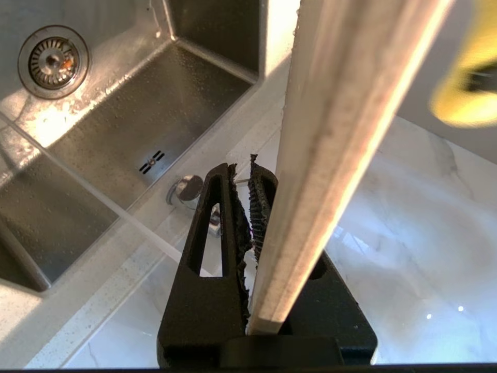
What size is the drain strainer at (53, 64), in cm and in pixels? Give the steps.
Real span ≈ 11.2 cm
Endpoints: (53, 26), (53, 99)
Apparent span = 99 - 26 = 73 px
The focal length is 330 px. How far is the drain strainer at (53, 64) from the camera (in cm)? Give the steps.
Depth = focal length * real span / apparent span = 330 * 11.2 / 73 = 50.6 cm
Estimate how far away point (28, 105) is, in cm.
51.7
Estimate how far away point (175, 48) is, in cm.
66.7
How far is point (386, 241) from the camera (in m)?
0.56
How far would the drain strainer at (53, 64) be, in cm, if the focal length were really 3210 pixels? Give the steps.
Depth = focal length * real span / apparent span = 3210 * 11.2 / 73 = 492.5 cm
